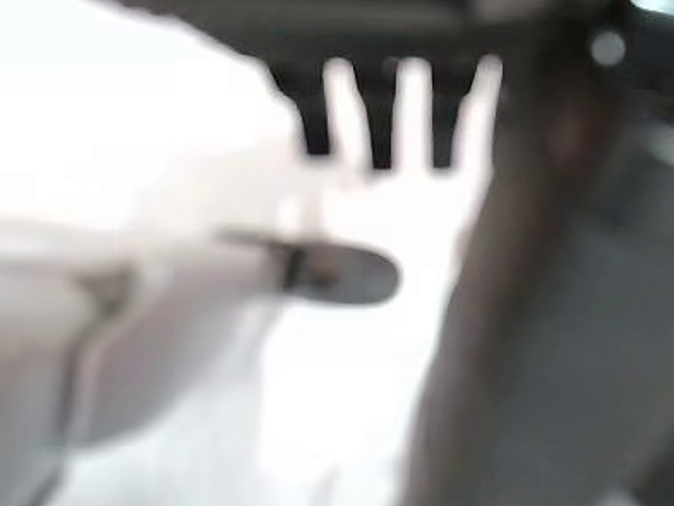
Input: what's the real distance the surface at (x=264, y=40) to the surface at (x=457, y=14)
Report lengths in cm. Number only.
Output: 2.7
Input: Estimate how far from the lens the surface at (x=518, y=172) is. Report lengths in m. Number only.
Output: 0.059
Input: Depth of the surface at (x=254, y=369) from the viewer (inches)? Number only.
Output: 20.8
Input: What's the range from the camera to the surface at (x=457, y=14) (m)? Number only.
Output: 0.056
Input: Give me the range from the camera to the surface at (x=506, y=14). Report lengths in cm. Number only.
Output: 5.5
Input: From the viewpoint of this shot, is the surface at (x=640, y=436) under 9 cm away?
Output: yes
